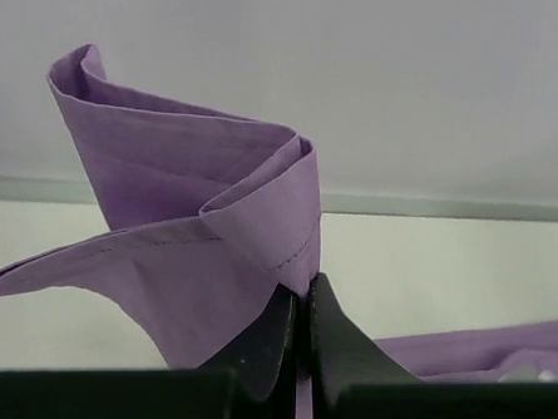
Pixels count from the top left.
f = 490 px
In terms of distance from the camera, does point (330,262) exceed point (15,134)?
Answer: Yes
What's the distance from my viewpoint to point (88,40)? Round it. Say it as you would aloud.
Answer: Fourteen inches
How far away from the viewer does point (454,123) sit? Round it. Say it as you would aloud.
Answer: Nineteen inches
